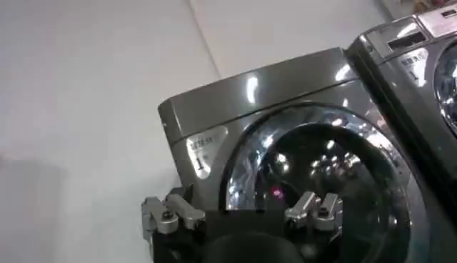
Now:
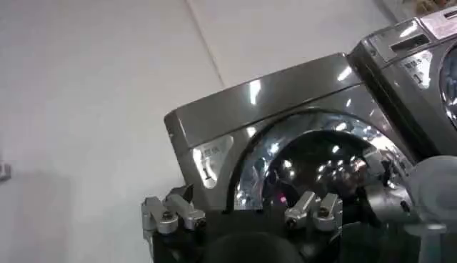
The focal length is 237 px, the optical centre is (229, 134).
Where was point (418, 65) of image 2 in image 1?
[414, 62]
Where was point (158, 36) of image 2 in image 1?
[155, 27]
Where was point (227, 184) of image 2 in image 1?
[220, 176]
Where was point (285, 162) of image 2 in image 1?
[279, 155]
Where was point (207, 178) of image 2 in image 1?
[200, 168]
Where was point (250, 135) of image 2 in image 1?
[244, 127]
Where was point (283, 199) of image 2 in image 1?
[277, 192]
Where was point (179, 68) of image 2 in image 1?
[176, 60]
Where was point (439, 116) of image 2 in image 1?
[434, 114]
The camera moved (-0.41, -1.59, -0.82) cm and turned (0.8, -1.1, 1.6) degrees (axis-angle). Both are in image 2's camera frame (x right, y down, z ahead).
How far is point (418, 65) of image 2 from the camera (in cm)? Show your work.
In image 1: (414, 62)
Lens distortion: small
Corrected for the turn = (414, 62) rotated by (-0.8, 1.1, -1.6) degrees = (419, 59)
Disparity in y = 59 - 65 = -6 px, too small to triangulate
Depth ≈ 81.4 cm
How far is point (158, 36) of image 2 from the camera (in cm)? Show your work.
In image 1: (155, 27)
Lens distortion: small
Corrected for the turn = (155, 27) rotated by (-0.8, 1.1, -1.6) degrees = (158, 34)
Disparity in y = 34 - 36 = -2 px, too small to triangulate
Depth ≈ 181.6 cm
